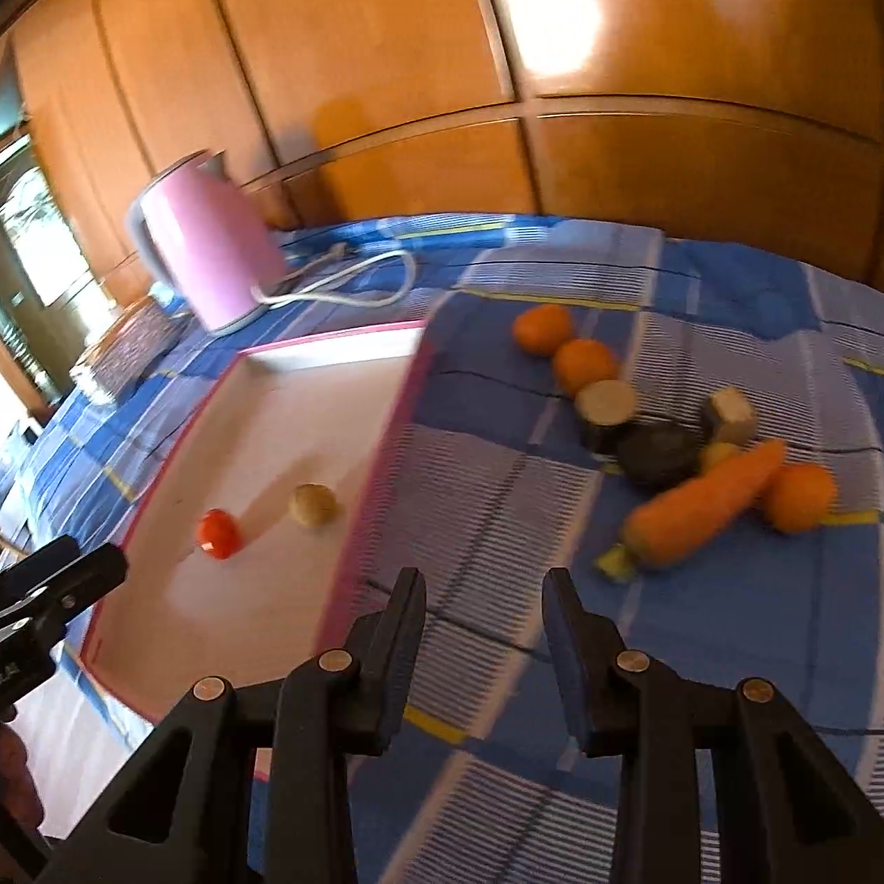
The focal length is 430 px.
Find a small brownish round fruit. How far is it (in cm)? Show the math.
Location: (582, 360)
Edge pixels: (555, 377), (610, 350)
Span in pixels = √((610 − 555)² + (377 − 350)²) = 61 px
Real span ≈ 3.8 cm
Distance from the camera = focal length × real span / span in pixels = 430 × 3.8 / 61 = 26.8 cm
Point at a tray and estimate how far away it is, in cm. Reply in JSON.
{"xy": [316, 408], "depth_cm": 30.6}
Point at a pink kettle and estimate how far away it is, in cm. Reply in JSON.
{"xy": [200, 238], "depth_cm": 37.8}
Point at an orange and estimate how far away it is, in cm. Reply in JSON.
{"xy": [799, 495], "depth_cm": 16.0}
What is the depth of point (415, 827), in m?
0.12
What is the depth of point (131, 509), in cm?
28.6
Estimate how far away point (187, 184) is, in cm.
32.8
